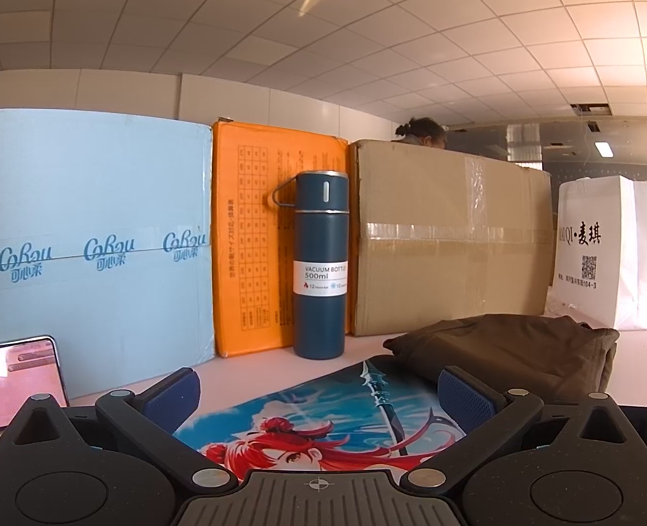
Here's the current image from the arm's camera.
Range to point <513, 302>, in m?

0.61

How far does point <437, 399> lie from the point of view of this shot, in m?

0.32

Estimate the camera's range to point <36, 88>. In m, please.

2.67

